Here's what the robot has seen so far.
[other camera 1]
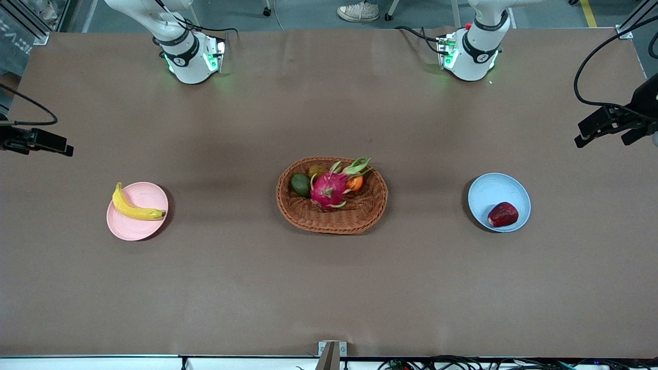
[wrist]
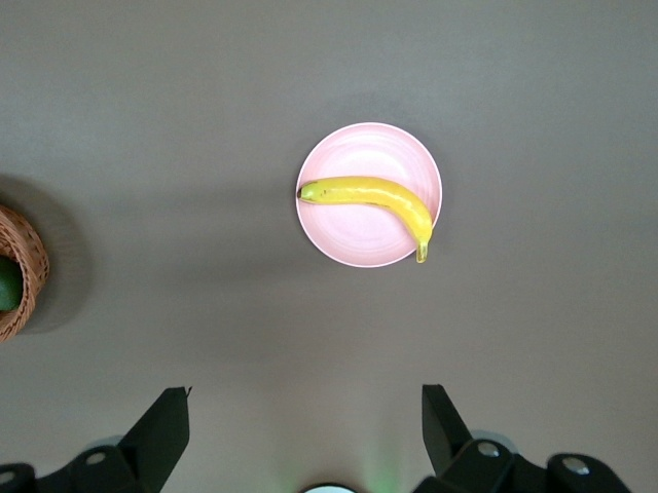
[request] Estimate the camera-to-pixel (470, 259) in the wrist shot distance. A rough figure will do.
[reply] 23 inches.
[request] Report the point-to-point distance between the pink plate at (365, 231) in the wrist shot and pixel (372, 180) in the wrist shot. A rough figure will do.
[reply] 3 inches.
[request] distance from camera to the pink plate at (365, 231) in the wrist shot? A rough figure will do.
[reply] 22 inches.
